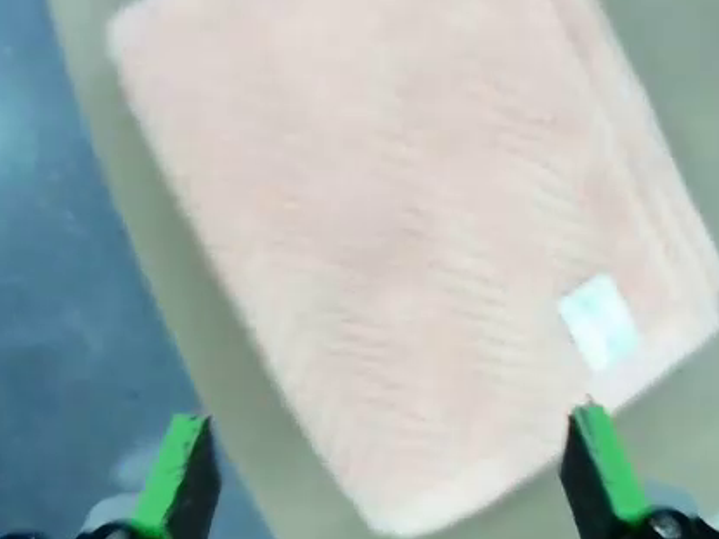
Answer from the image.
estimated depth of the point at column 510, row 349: 26.1 centimetres
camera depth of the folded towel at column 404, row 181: 24.9 centimetres
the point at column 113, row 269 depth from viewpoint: 107.1 centimetres
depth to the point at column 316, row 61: 24.0 centimetres
